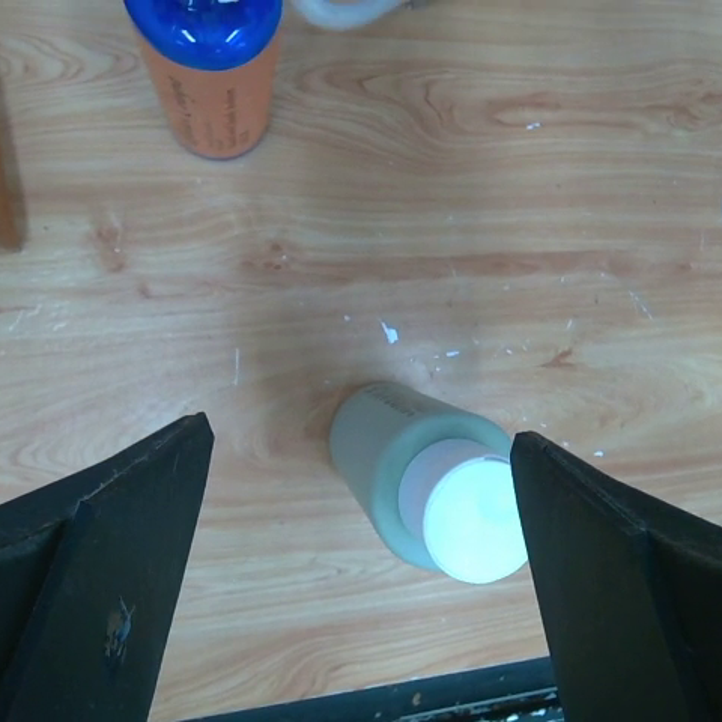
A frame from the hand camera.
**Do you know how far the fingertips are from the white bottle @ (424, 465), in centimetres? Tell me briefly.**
About 7.7 centimeters straight-line.

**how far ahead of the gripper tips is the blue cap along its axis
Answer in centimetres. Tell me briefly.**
Looks like 13.0 centimeters.

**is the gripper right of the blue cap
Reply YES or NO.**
YES

